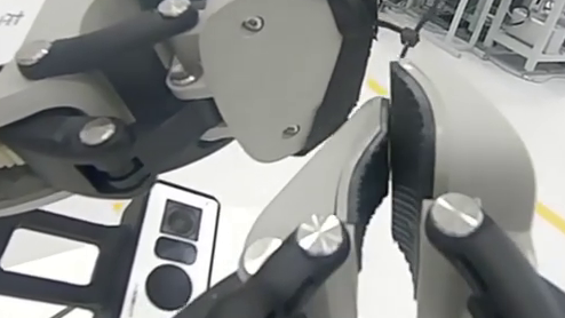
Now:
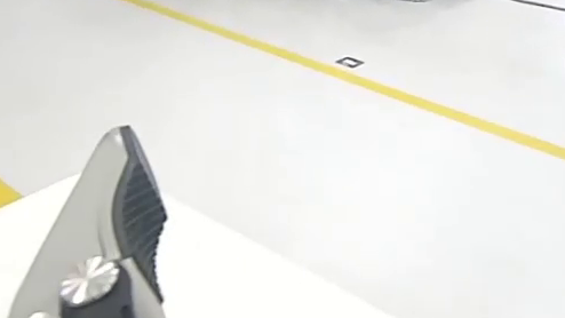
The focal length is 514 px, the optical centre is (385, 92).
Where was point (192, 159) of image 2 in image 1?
[283, 181]
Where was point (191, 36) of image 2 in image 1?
hidden
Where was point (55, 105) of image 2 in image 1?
hidden
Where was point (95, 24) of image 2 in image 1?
hidden
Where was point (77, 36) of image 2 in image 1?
hidden
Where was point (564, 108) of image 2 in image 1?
out of view
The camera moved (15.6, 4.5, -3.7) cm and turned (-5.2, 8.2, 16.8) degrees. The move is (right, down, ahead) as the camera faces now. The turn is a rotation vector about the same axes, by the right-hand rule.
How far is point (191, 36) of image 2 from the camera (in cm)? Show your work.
Match in image 1: hidden, so can't triangulate
Estimated depth ≈ 287.2 cm
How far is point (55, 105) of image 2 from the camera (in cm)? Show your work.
Match in image 1: hidden, so can't triangulate
Estimated depth ≈ 202.6 cm
